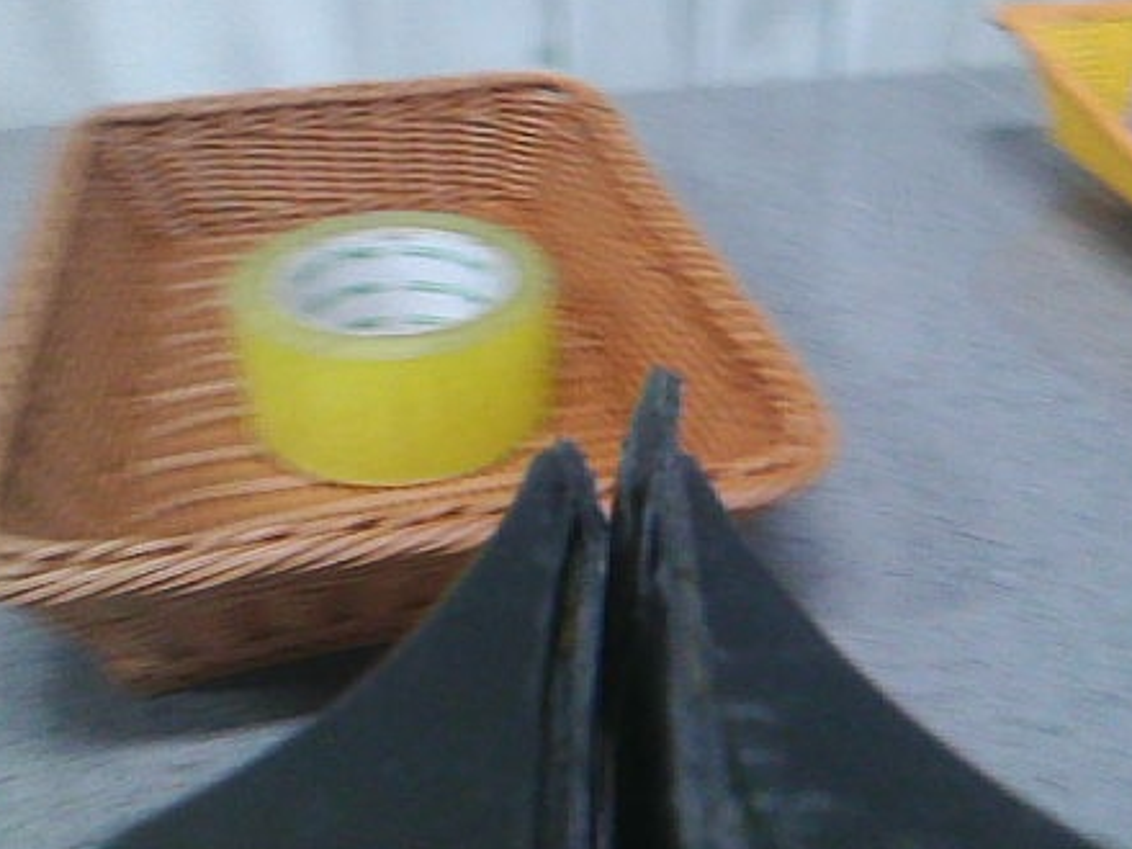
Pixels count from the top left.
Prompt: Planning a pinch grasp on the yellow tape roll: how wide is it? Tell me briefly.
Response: Around 10.5 cm, I'd say.

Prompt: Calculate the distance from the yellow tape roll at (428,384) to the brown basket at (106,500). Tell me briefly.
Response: Straight line: 11.0 cm.

